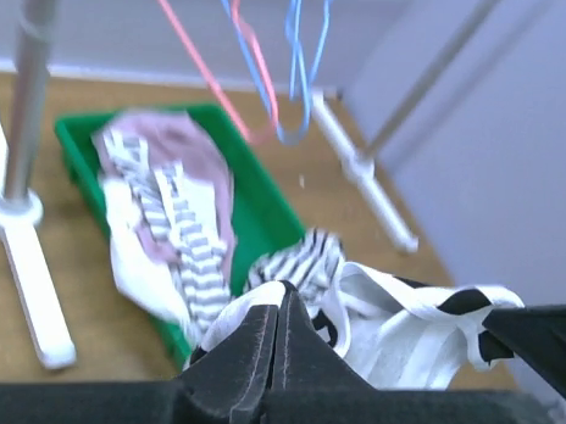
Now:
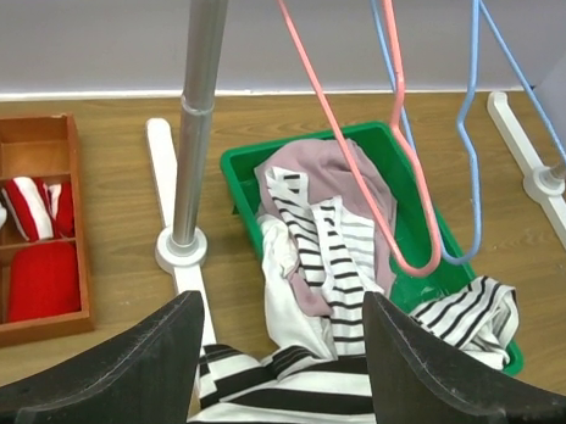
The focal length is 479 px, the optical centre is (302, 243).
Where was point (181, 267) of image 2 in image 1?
[13, 227]
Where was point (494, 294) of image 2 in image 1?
[324, 242]
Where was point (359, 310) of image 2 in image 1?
[206, 261]
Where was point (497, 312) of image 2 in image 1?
[328, 259]
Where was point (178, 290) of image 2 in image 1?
[11, 255]
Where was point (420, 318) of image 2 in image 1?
[262, 269]
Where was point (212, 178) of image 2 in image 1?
[44, 149]
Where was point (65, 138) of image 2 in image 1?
out of view
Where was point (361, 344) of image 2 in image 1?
[211, 290]
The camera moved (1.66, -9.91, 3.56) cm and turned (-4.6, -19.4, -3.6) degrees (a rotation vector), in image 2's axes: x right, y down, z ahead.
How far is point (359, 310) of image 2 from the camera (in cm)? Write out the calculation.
In image 1: (206, 261)
Lens distortion: small
Without the rotation = (206, 261) rotated by (4.6, 19.4, 3.6) degrees = (370, 221)
Shift in y = 221 - 310 = -89 px
Pixels from centre = 221 - 243 = -22 px
Depth = (focal length * move down - pixels from centre * move ahead) / shift = (479 * (-9.91) - (-22) * 3.56) / (-89) = (-4746.89 - (-78.32)) / (-89) = -4668.57 / (-89) = 52.5 cm
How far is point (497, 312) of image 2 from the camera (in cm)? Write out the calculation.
In image 1: (328, 259)
Lens distortion: small
Without the rotation = (328, 259) rotated by (4.6, 19.4, 3.6) degrees = (501, 227)
Shift in y = 227 - 312 = -85 px
Pixels from centre = 227 - 243 = -16 px
Depth = (focal length * move down - pixels from centre * move ahead) / shift = (479 * (-9.91) - (-16) * 3.56) / (-85) = (-4746.89 - (-56.96)) / (-85) = -4689.93 / (-85) = 55.2 cm
